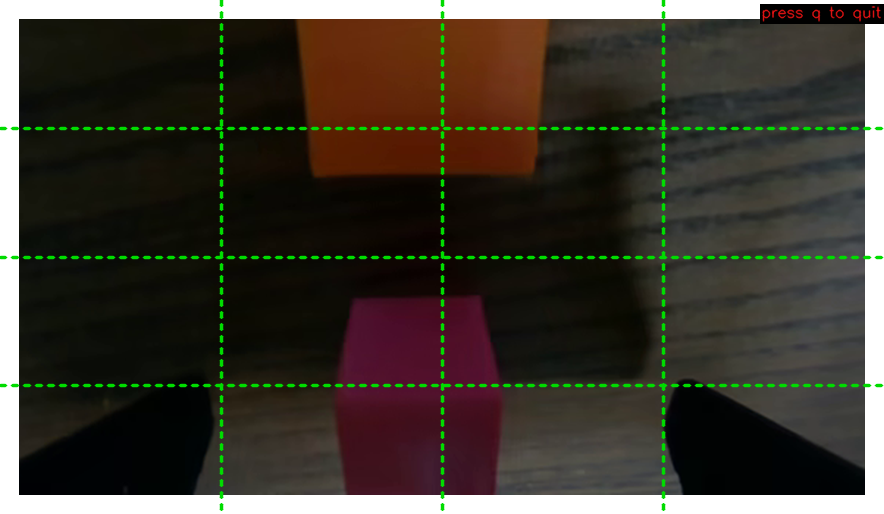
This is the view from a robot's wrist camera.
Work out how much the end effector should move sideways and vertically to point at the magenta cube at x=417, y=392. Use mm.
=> 1 mm left, 22 mm up
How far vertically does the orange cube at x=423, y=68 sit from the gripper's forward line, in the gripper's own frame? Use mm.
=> 68 mm up
